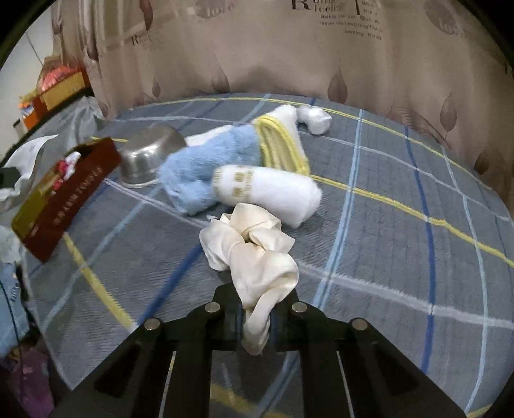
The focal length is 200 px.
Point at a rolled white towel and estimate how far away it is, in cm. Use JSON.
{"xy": [273, 190], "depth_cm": 14.1}
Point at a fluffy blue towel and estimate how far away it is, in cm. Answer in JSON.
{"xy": [212, 161], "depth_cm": 17.2}
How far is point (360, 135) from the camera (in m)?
0.278
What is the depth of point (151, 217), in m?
0.187
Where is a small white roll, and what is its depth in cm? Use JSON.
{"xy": [313, 117], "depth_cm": 26.4}
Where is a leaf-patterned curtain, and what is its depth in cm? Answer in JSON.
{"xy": [289, 58], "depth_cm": 31.6}
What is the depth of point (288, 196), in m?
0.142
